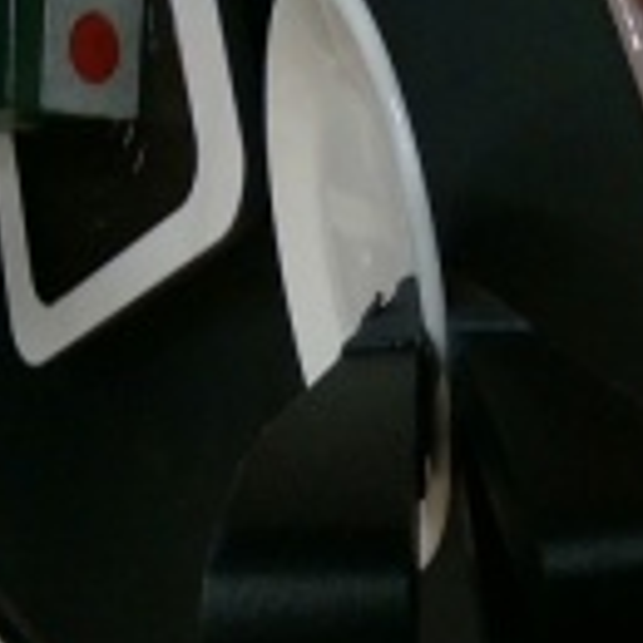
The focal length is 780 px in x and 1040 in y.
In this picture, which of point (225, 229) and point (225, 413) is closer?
point (225, 229)

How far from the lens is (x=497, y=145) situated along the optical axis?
22.2 centimetres

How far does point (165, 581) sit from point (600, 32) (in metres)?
0.24

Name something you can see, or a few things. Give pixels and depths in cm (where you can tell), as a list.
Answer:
- small plate [333,170]
- worktop [506,37]: 21.8 cm

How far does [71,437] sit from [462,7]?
251 millimetres

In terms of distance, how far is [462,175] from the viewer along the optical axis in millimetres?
231

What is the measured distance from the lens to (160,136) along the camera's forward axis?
27.9 cm

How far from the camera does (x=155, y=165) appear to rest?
281mm

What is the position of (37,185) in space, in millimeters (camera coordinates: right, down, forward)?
(-119, -44, 337)

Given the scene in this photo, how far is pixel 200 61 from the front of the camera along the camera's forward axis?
261 mm

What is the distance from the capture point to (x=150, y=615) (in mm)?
348

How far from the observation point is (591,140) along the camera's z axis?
20.3 centimetres

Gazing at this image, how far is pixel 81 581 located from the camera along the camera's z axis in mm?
383

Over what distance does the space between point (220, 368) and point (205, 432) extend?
2.1 cm

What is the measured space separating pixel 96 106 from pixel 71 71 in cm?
1.2

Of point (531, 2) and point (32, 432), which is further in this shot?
point (32, 432)

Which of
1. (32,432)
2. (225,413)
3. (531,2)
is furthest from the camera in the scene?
(32,432)

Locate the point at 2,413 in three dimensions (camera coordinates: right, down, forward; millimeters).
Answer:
(-168, 35, 433)
